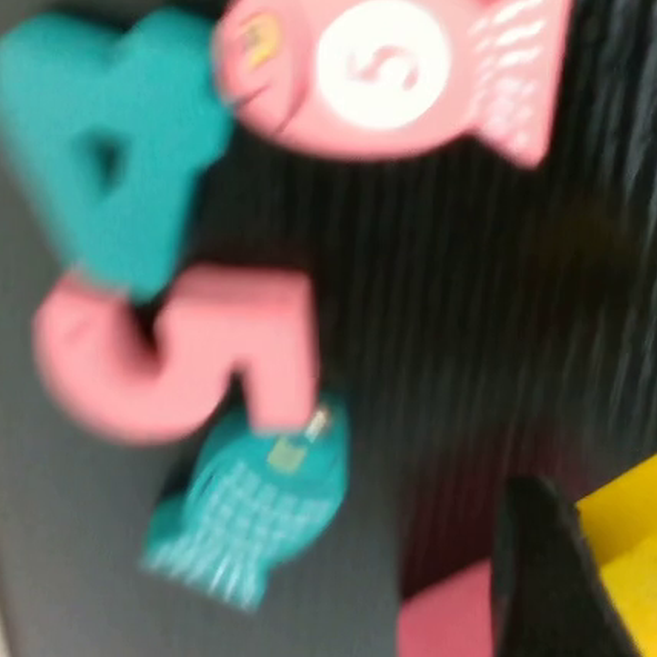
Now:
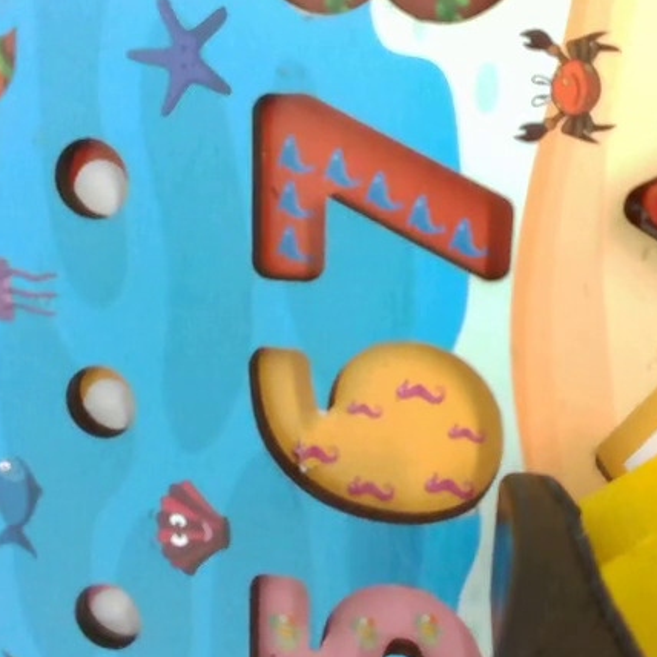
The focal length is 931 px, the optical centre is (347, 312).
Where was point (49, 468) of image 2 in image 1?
out of view
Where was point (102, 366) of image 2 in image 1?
out of view
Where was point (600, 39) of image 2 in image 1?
out of view
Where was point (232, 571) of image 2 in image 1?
out of view
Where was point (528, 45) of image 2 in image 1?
out of view
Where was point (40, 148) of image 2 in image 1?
out of view
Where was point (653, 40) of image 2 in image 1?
out of view
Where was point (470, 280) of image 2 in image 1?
out of view
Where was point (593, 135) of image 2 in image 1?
out of view
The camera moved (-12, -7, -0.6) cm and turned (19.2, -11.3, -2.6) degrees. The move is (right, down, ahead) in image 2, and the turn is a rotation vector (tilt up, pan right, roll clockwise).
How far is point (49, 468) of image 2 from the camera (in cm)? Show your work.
In image 1: out of view, so can't triangulate
Estimated depth ≈ 15.7 cm
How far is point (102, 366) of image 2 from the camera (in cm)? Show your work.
In image 1: out of view, so can't triangulate
Estimated depth ≈ 15.1 cm
